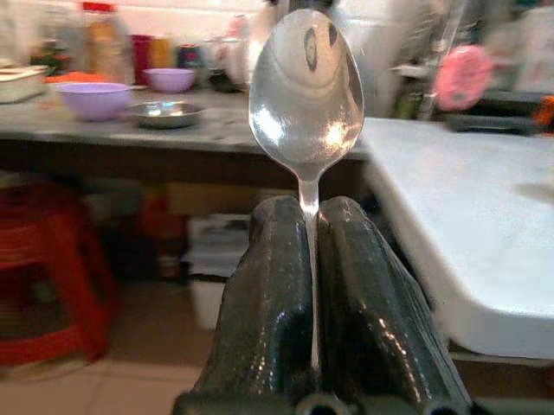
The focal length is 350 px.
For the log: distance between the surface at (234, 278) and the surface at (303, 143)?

A straight line from the surface at (234, 278) to the surface at (303, 143) would be 2.4 in long.

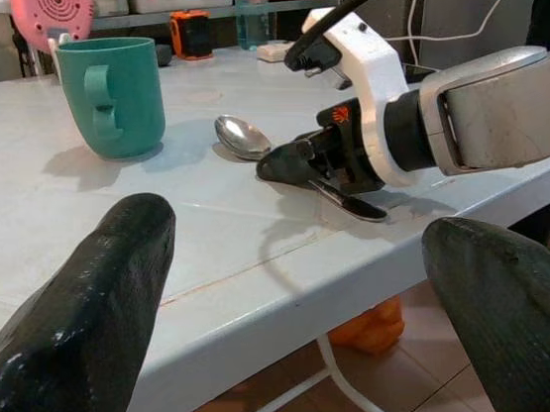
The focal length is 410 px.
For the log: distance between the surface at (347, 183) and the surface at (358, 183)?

A straight line from the surface at (347, 183) to the surface at (358, 183) would be 0.3 in long.

